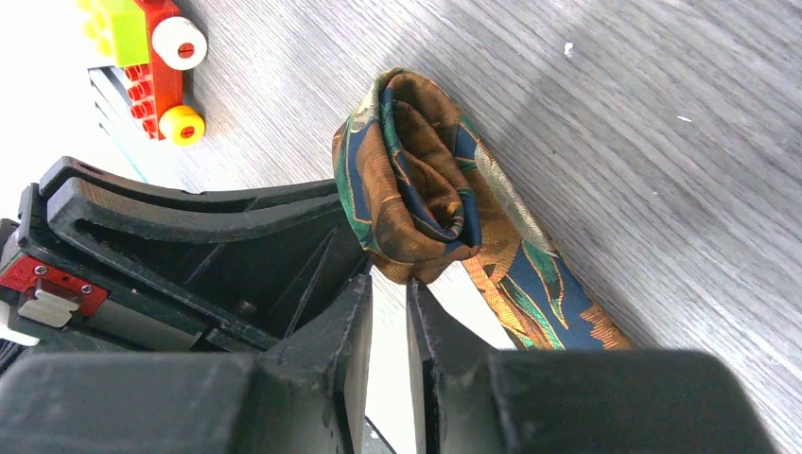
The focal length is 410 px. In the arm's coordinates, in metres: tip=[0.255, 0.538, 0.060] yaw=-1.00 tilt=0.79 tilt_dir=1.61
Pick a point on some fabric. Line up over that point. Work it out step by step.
Fabric: at (435, 210)
Spot straight below the gripper: (454, 237)
Gap right in the image ≈ 0.014 m (measured in the arm's xy plane; from this camera angle, the point appears left of the landing spot)
Gap up in the image ≈ 0.030 m
Image right, in the arm's axes = (cos(yaw), sin(yaw)) = (cos(-1.00), sin(-1.00)) = (0.540, -0.841)
Image up, in the arm's axes = (-sin(yaw), cos(yaw)) = (0.841, 0.540)
Move = gap right × image right + gap up × image up = 0.014 × (0.540, -0.841) + 0.030 × (0.841, 0.540) = (0.033, 0.004) m
New position = tip + move = (0.255, 0.538) + (0.033, 0.004) = (0.288, 0.542) m
Length of the move = √(0.033² + 0.004²) = 0.033 m
Lined up to begin with (within 0.02 m)? 0.033 ≥ 0.02, so no
